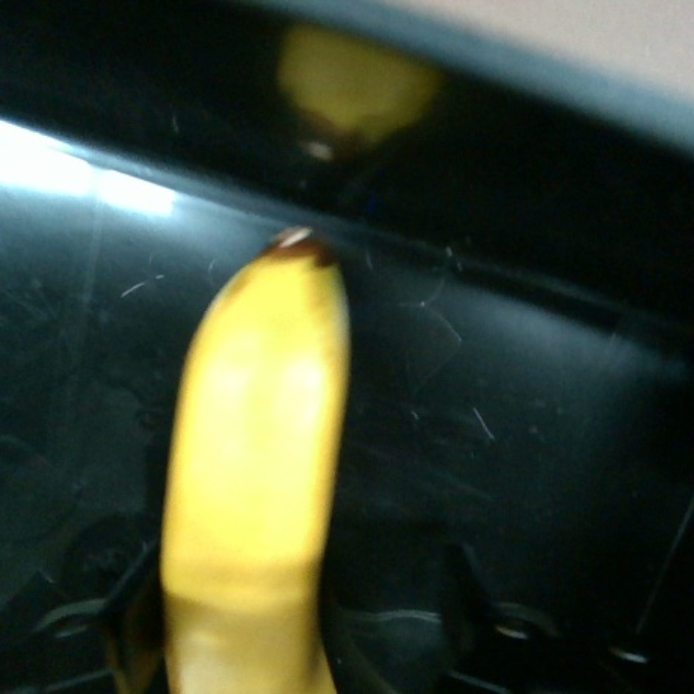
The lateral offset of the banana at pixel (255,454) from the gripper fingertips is 1.0 cm left.
